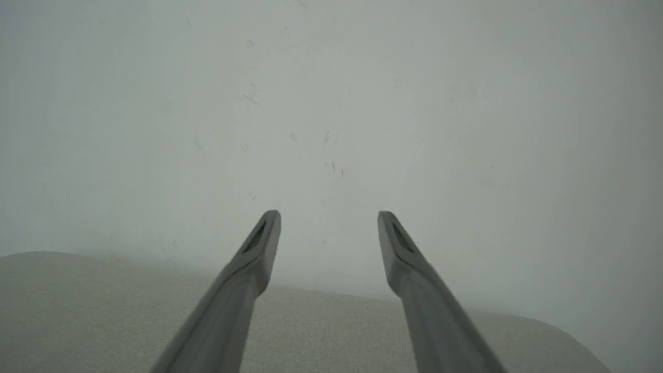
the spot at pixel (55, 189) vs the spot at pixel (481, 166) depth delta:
16.8 cm
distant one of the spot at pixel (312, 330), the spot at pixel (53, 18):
the spot at pixel (53, 18)
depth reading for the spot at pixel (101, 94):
51.9 cm
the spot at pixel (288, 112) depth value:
46.9 cm
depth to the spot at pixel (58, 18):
48.7 cm
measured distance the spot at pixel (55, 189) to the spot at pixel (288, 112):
65.1 cm
